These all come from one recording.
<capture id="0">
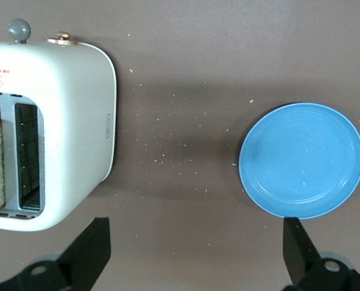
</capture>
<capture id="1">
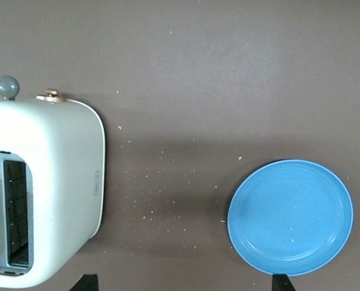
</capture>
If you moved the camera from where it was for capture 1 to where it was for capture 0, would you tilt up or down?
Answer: down
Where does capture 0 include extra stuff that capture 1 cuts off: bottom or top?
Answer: bottom
